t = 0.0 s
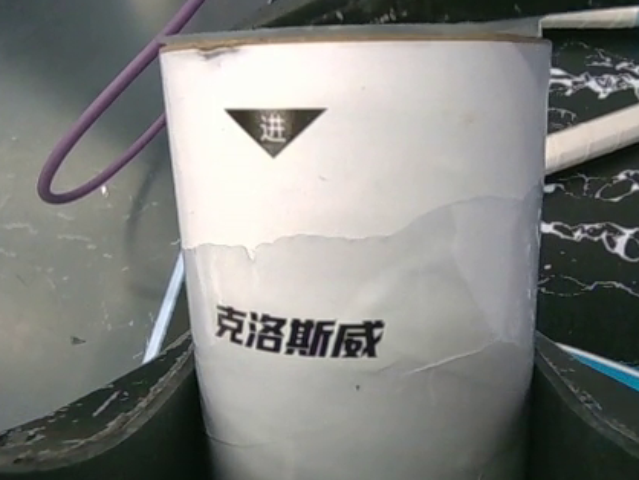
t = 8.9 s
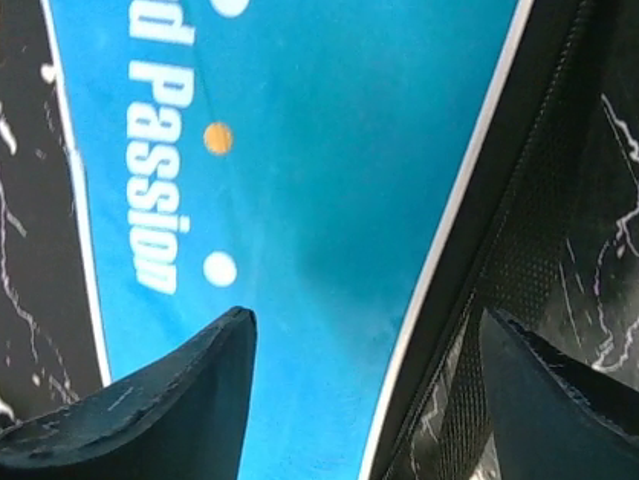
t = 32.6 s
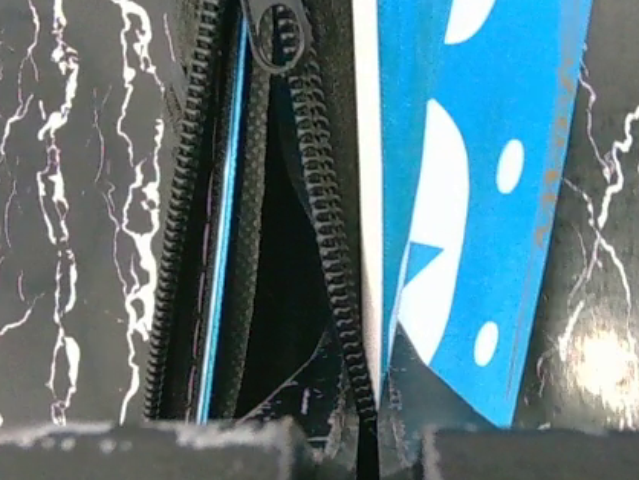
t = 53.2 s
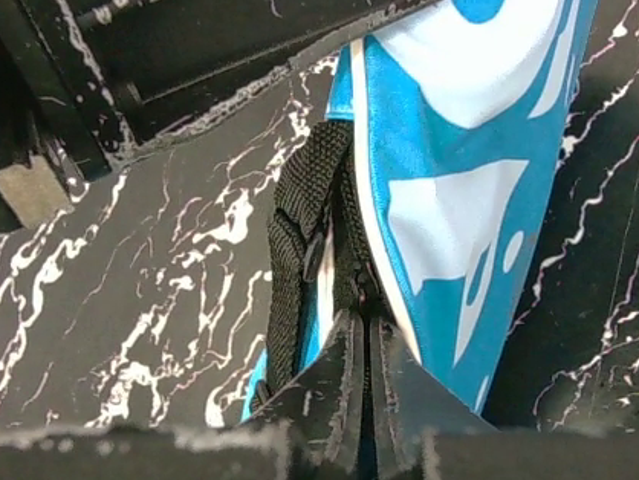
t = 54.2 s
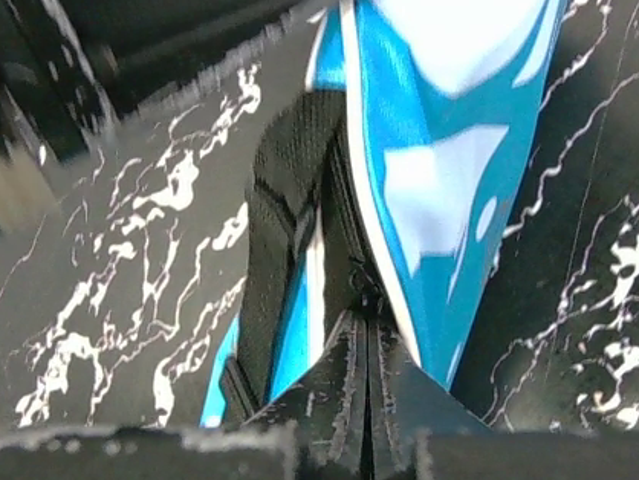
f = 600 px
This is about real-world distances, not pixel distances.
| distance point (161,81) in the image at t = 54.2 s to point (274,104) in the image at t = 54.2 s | 0.31 meters. |
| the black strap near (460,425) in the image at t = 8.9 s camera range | 0.18 meters. |
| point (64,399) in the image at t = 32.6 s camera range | 0.36 meters. |
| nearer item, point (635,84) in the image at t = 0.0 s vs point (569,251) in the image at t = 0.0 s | Point (569,251) in the image at t = 0.0 s. |
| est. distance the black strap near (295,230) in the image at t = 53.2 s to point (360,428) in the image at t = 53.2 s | 0.06 meters. |
